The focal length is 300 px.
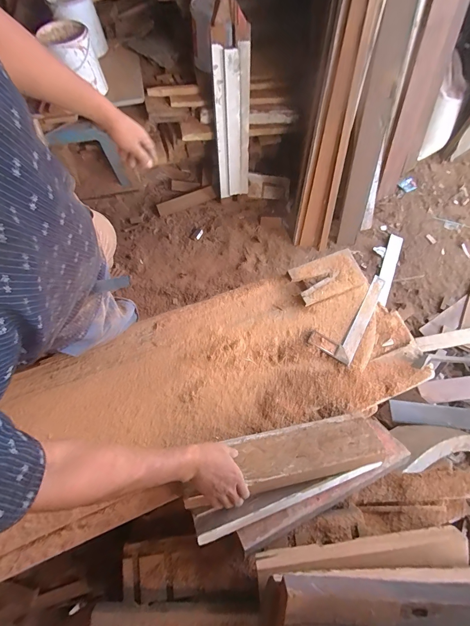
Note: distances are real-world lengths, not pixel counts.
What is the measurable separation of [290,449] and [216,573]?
29.8 cm

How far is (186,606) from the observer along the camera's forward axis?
605mm

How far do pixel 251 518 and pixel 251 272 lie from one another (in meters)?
1.157

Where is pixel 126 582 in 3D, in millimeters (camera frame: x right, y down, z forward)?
(-227, 566, 631)

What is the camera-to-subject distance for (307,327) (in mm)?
824

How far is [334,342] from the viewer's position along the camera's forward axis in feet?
2.635

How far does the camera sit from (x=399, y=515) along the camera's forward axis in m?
0.720

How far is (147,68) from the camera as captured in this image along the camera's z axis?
1474 mm

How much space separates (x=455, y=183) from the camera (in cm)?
190.4

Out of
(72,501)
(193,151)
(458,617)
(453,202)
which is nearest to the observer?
(72,501)

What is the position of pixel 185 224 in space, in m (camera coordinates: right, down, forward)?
(-0.275, -0.497, 1.685)

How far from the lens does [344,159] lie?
145.4cm

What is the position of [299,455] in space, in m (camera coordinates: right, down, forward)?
(0.138, 0.303, 0.640)

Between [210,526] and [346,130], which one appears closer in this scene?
[210,526]

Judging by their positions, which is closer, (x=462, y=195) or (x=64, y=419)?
(x=64, y=419)

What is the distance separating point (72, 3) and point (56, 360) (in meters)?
1.510

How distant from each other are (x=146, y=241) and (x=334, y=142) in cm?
105.3

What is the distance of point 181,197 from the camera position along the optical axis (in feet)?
5.594

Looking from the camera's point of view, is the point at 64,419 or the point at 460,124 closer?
the point at 64,419

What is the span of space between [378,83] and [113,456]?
1687 millimetres

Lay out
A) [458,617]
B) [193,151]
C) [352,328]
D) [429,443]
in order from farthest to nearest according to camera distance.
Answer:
1. [193,151]
2. [429,443]
3. [352,328]
4. [458,617]

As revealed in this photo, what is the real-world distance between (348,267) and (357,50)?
3.033ft

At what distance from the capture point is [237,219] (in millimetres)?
1681
